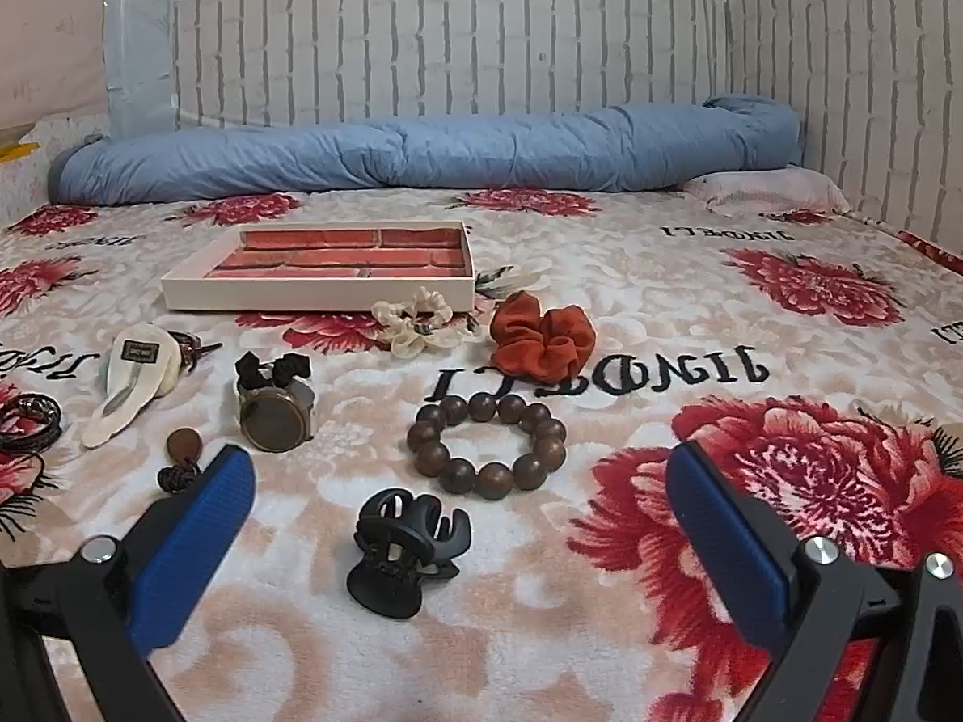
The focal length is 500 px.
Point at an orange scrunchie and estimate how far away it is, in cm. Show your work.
Position in the image: (547, 349)
Edges: (490, 326), (590, 354)
Size in the image = sqrt((590 - 490)^2 + (354 - 326)^2) = 104 px
Real size: about 8.1 cm
Distance = focal length * real size / size in the image = 500 * 8.1 / 104 = 38.9 cm
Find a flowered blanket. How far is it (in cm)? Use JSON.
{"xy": [754, 310], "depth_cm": 47.2}
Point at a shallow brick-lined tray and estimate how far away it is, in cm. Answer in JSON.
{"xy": [417, 262], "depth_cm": 61.3}
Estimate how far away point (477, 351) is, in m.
0.413
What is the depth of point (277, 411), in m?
0.281
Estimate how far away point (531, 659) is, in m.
0.150
